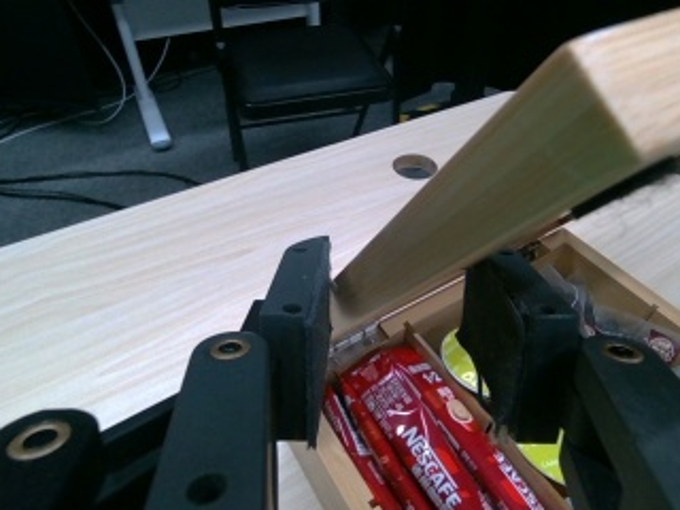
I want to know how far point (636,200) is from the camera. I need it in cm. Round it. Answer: 46
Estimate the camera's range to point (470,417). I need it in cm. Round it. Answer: 23
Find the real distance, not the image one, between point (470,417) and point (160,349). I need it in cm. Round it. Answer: 23
